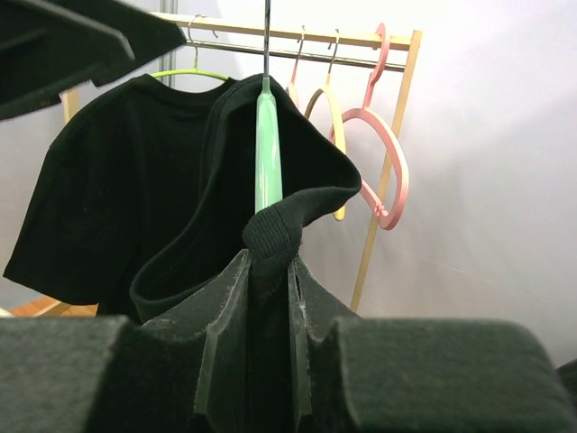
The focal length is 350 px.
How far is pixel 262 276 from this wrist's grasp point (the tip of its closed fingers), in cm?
2.9

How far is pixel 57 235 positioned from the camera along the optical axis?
1.554ft

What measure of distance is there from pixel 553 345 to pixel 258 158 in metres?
0.694

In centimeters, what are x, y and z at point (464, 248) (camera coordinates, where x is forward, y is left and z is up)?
(64.7, -33.2, -6.4)

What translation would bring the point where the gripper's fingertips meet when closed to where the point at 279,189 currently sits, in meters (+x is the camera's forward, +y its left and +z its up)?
(0.006, -0.004, 0.030)

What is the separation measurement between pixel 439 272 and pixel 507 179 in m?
0.211

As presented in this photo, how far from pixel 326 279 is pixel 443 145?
387 mm

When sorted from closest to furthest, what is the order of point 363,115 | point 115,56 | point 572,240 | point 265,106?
point 115,56 → point 265,106 → point 363,115 → point 572,240

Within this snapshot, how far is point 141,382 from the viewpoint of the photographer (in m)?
0.031

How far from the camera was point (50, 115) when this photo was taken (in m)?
0.729

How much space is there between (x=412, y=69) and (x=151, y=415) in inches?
20.42

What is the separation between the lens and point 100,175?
0.486 m

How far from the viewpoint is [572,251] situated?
0.560m

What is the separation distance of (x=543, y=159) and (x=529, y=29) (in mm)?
200

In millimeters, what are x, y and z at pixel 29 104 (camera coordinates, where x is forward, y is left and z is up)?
(163, 121, 52)

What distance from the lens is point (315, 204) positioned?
0.170 m

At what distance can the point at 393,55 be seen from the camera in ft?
1.583

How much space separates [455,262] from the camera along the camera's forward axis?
2.169 feet

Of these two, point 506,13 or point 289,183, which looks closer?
point 289,183

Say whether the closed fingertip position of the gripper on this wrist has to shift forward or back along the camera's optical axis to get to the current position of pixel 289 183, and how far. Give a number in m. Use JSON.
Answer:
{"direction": "forward", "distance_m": 0.088}

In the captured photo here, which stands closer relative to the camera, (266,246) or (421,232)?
(266,246)

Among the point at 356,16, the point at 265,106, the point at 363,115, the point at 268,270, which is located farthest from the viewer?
the point at 356,16

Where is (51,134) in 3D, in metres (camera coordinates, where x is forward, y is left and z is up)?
(0.744, 0.502, 0.170)

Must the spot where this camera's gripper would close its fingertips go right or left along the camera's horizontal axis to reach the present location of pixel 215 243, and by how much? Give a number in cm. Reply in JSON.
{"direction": "left", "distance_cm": 4.1}

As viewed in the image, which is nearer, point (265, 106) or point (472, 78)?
point (265, 106)

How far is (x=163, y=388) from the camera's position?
0.116ft

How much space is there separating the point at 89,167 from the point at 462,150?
59.8 cm
